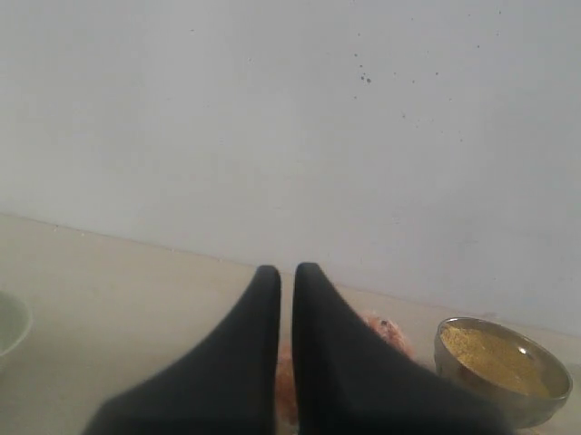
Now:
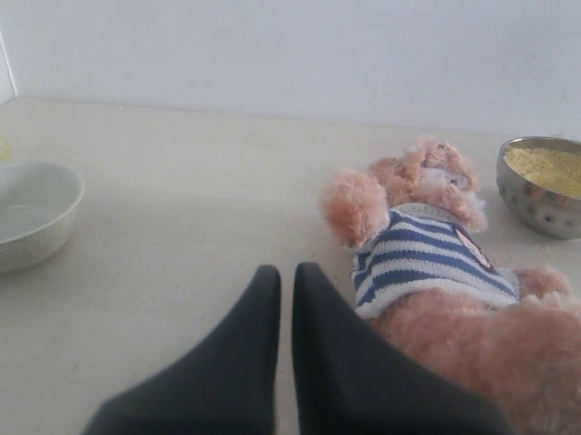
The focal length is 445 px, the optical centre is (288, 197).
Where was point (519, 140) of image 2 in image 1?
[455, 319]
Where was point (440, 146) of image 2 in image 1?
[383, 322]
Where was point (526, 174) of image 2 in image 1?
[461, 354]
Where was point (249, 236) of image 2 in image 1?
hidden
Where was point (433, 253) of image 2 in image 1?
out of view
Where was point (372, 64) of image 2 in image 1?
[329, 228]
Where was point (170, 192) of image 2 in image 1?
[116, 332]
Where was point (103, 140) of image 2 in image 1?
[59, 267]
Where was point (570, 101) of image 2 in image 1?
[500, 286]
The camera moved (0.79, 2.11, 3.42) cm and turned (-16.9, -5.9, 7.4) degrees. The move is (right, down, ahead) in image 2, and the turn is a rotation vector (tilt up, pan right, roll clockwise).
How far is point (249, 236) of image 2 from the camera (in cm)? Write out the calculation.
Same point in image 1: hidden, so can't triangulate
Depth ≈ 43.9 cm
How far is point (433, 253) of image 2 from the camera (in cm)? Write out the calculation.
Same point in image 1: out of view, so can't triangulate
Depth ≈ 29.7 cm
